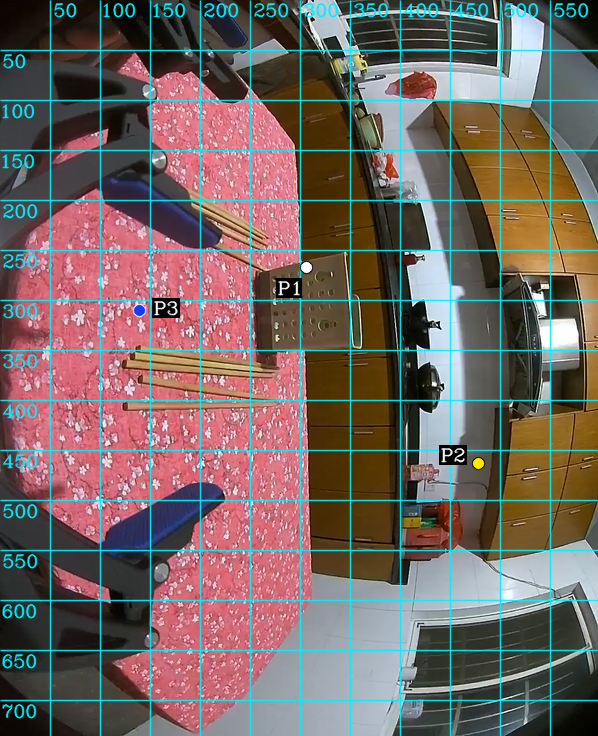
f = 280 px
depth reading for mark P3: 8.9 inches
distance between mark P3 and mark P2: 90.5 inches
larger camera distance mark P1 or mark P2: mark P2
